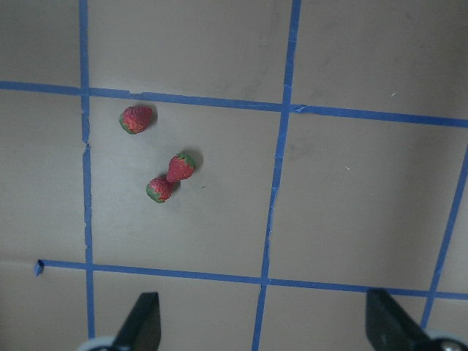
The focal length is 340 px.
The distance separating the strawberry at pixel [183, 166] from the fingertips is 26 centimetres.
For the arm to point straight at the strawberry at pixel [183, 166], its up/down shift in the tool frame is 4 centimetres up.
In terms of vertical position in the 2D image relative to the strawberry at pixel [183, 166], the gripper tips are further down.
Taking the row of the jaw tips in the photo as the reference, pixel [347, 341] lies below it.
